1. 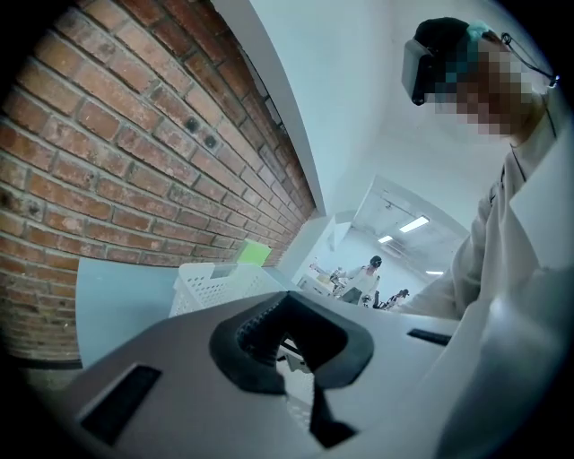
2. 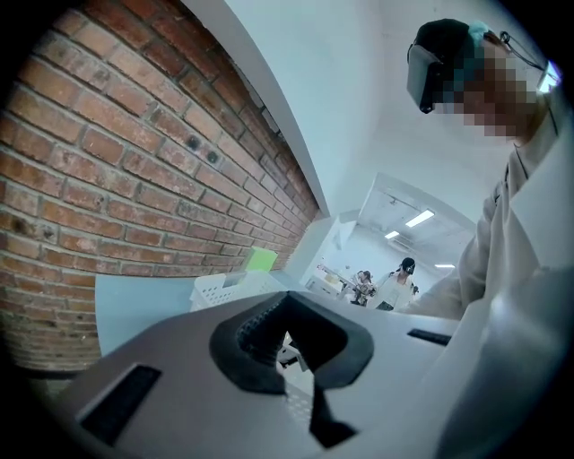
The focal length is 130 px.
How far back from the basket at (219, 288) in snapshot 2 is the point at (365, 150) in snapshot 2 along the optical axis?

102.0 cm

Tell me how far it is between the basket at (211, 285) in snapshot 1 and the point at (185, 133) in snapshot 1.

38.5 cm

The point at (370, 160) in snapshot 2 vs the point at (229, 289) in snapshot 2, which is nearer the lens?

the point at (229, 289) in snapshot 2

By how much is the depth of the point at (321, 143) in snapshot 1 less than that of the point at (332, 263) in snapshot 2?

494.8 cm

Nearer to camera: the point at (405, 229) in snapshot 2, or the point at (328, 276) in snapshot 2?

the point at (328, 276) in snapshot 2

